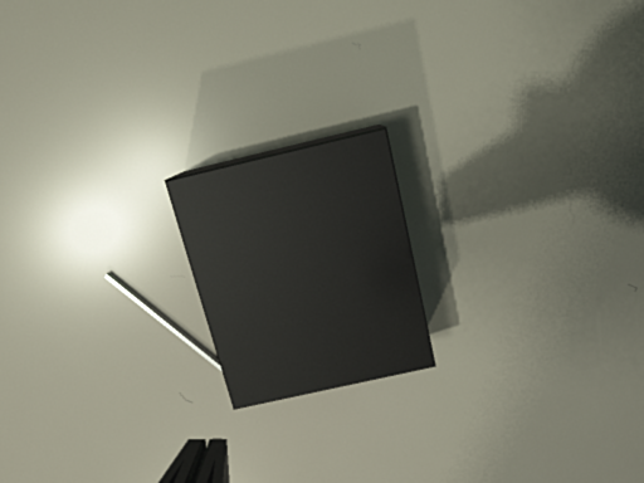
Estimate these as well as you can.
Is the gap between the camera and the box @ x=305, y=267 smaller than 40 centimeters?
yes
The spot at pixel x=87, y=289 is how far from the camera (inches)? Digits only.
9.2
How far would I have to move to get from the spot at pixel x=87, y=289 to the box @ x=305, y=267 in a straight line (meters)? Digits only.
0.098
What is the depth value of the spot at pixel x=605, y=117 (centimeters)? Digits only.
21.7
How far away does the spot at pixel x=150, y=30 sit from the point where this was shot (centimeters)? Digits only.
21.1
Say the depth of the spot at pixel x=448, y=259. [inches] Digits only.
9.1
